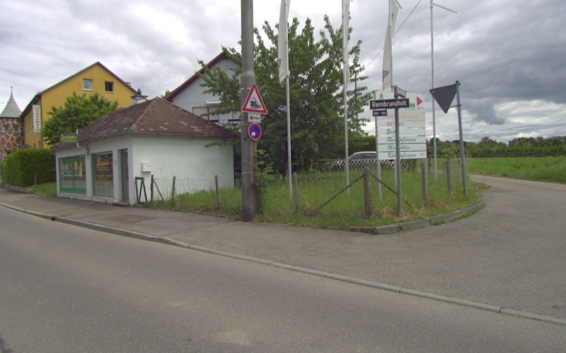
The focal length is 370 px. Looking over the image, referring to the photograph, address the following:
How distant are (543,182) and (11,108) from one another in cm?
5316

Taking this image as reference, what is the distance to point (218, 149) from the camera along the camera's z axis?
16022mm

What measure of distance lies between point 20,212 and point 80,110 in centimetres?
1238

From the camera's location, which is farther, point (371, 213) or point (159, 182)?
point (159, 182)

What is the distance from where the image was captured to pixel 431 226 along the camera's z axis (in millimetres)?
7564

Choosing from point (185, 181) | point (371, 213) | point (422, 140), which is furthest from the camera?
point (185, 181)

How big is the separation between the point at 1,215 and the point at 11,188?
815 inches

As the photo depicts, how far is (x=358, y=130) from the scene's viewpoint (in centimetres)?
1485

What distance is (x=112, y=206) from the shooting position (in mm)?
13669

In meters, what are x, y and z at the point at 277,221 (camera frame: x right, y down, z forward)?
(-0.14, 1.03, 8.74)

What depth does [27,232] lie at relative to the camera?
9.24 meters

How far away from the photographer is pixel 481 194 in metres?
10.3

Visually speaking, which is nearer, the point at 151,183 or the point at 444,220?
the point at 444,220

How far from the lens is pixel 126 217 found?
34.9 feet

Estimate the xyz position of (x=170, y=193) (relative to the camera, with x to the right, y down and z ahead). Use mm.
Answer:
(-4435, 656, 14234)

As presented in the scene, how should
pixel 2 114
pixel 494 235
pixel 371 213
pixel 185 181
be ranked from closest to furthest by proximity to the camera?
pixel 494 235 → pixel 371 213 → pixel 185 181 → pixel 2 114

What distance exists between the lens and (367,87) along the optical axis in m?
17.6

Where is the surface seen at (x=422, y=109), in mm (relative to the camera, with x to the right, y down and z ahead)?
(3712, -1753, 10118)

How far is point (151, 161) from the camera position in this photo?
13.6 metres

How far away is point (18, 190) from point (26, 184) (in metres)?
3.28

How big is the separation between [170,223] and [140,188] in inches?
187

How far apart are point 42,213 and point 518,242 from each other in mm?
14118

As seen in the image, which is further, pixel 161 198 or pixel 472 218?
pixel 161 198
